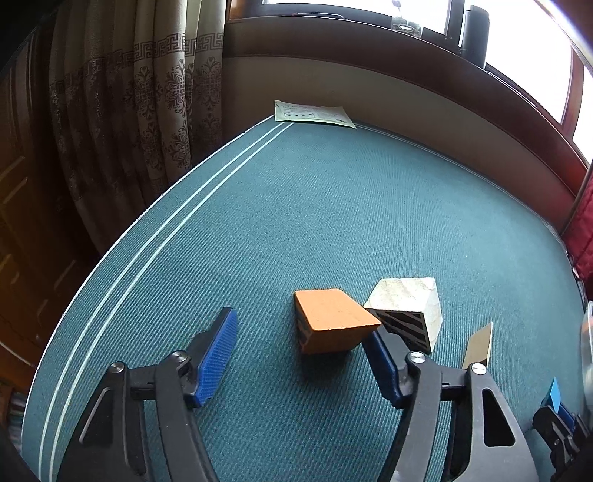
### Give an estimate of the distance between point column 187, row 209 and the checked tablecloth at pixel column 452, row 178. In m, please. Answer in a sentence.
I can't find the checked tablecloth in this picture.

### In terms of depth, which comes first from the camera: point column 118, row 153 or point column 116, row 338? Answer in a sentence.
That would be point column 116, row 338.

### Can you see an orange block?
Yes

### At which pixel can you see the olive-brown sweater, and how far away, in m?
No olive-brown sweater in view, so I can't say.

